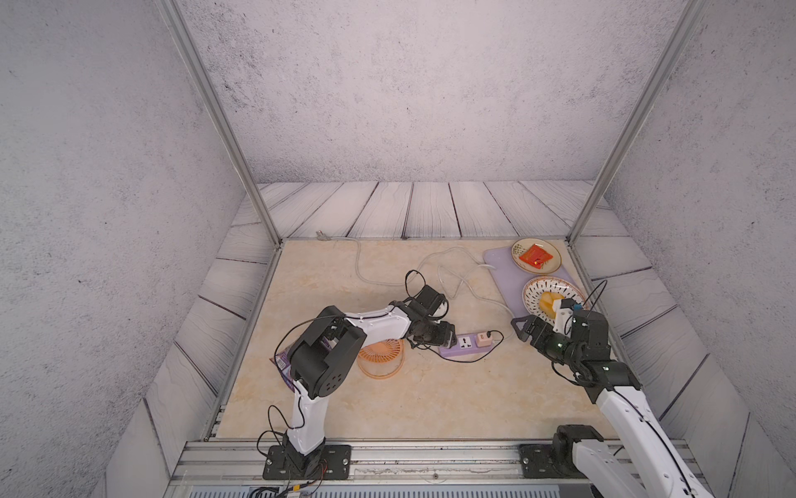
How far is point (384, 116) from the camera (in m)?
0.915
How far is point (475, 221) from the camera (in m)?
1.210
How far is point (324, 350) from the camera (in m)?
0.534
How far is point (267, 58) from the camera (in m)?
0.801
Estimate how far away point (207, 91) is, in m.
0.830
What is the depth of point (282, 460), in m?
0.744
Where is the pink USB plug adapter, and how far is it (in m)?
(481, 338), 0.879 m
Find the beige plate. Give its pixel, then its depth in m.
(549, 266), 1.134 m
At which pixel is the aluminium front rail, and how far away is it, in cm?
(375, 462), 75.8 cm
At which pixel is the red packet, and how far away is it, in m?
(536, 255), 1.143 m
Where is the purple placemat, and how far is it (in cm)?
(510, 280), 109.3 cm
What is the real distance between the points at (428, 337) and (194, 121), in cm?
82.6
